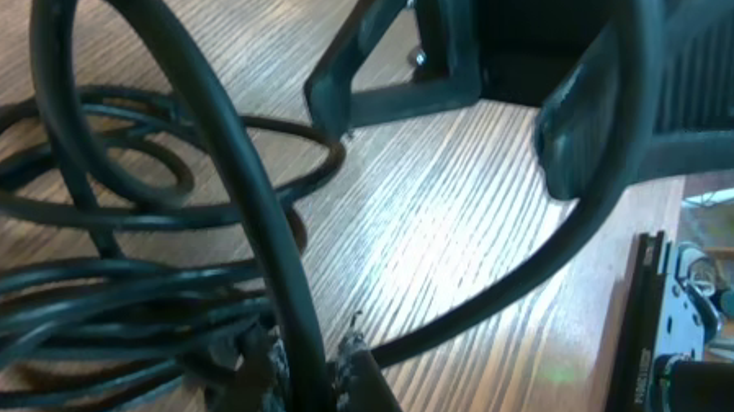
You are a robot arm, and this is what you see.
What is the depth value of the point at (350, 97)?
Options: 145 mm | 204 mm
145 mm
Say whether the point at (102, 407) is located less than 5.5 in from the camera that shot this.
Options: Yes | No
No
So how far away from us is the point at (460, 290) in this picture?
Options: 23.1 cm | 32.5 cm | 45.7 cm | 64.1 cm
32.5 cm
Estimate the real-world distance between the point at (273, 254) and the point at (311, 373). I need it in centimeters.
2.3 cm
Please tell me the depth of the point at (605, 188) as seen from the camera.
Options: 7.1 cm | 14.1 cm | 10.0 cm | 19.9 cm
10.0 cm
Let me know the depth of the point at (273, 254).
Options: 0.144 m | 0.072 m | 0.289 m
0.072 m
